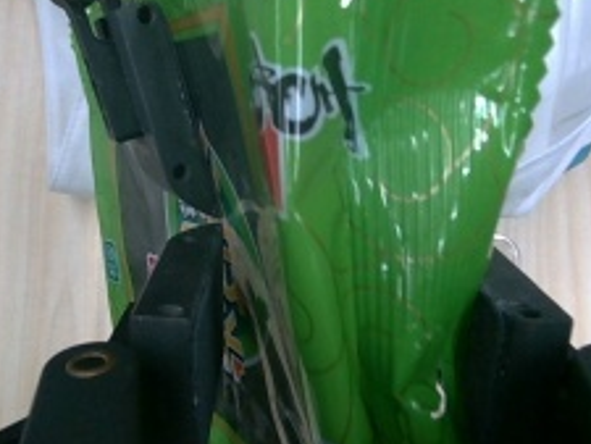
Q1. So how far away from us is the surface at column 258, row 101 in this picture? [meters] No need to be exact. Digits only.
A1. 0.08

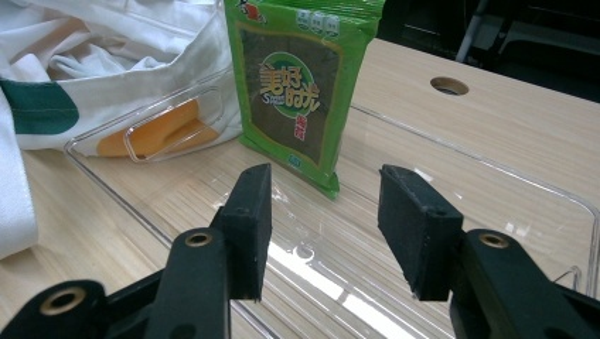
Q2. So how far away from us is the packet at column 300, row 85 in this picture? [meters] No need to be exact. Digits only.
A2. 0.21

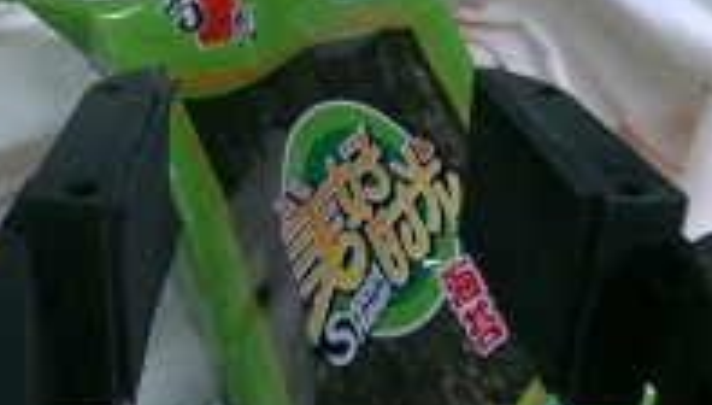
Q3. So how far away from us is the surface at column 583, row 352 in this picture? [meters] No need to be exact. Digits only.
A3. 0.09

